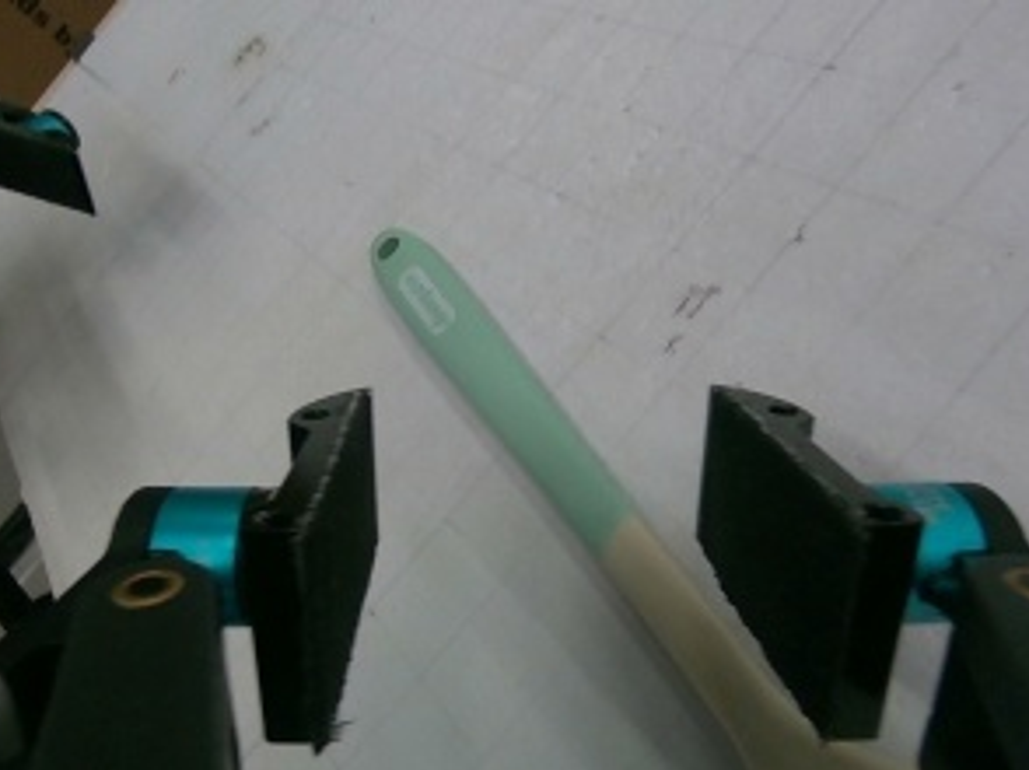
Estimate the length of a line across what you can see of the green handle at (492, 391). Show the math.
Actual span ~ 1.5 cm
Edge pixels: (472, 408), (527, 365)
Apparent span = sqrt((527 - 472)**2 + (408 - 365)**2) = 70 px
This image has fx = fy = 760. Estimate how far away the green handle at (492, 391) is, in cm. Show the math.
Depth = focal length * actual span / apparent span = 760 * 1.5 / 70 = 16.3 cm
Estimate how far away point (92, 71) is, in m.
0.398
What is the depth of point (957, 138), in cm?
12.9
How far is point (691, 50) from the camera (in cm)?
17.3
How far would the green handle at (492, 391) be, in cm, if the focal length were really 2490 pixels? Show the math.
Depth = focal length * actual span / apparent span = 2490 * 1.5 / 70 = 53.4 cm
